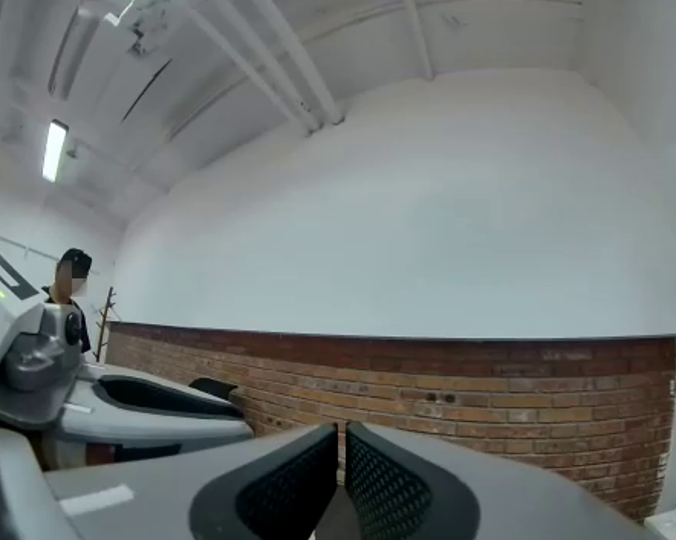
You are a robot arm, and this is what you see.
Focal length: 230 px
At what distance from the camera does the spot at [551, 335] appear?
~57.8cm

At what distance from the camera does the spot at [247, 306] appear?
~119.6cm

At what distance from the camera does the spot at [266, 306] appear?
~113.0cm

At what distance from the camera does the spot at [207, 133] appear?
~187.3cm

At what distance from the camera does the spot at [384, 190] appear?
~107.8cm

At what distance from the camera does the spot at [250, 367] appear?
~121.9cm

